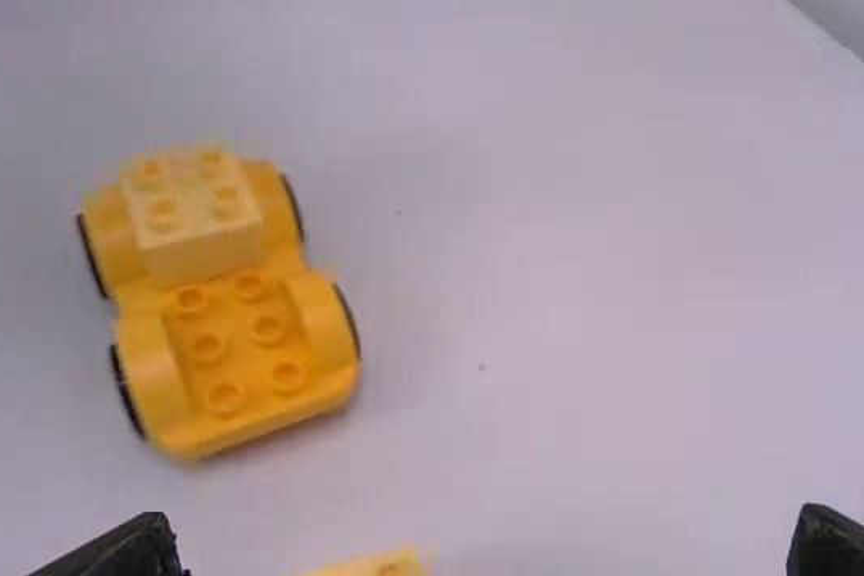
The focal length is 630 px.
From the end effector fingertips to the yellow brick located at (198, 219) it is 12 cm.
